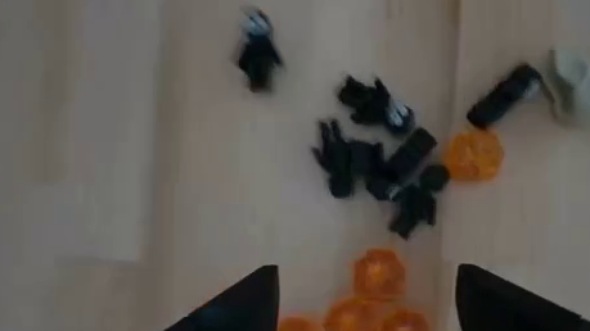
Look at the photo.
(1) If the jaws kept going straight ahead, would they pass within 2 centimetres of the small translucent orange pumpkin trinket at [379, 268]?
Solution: No
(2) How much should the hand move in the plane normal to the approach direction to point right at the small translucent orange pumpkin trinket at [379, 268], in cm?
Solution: Right: 1.5 centimetres; down: 3.2 centimetres.
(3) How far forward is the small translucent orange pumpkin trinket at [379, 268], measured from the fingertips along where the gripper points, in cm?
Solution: Roughly 6.7 centimetres.
